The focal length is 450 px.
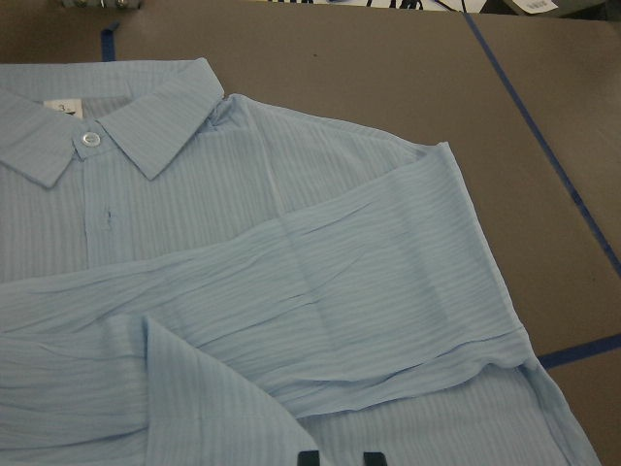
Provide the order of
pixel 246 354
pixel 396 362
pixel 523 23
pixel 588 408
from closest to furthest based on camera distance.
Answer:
1. pixel 246 354
2. pixel 396 362
3. pixel 588 408
4. pixel 523 23

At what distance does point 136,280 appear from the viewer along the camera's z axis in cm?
28.2

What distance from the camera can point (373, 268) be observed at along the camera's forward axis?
33.2cm

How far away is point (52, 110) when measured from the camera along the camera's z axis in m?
0.332

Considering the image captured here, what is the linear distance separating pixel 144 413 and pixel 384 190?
0.239 metres

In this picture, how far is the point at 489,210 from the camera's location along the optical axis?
39.3 centimetres

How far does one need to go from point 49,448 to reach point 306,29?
40.7cm

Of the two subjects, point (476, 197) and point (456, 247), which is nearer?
point (456, 247)

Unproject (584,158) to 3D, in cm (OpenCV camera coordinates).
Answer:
(28.0, -7.9, 46.1)

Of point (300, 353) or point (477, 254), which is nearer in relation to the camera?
point (300, 353)

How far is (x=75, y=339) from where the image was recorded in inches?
10.08

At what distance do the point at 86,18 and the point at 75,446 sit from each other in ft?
1.106

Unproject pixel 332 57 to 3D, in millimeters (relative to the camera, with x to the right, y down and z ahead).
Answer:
(21, -174, 441)

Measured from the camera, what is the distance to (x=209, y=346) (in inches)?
10.77

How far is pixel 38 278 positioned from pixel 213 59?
9.34 inches

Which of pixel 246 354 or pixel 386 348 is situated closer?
pixel 246 354

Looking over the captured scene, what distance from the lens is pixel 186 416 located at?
245 mm

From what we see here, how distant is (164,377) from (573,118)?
485 millimetres

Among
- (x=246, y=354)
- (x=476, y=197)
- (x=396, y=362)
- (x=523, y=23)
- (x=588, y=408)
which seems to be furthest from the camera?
(x=523, y=23)

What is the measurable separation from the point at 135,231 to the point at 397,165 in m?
0.219

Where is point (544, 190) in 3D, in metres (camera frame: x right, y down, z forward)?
(0.219, -0.042, 0.422)

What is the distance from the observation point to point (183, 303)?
0.928 feet

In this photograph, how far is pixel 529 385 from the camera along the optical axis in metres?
0.313
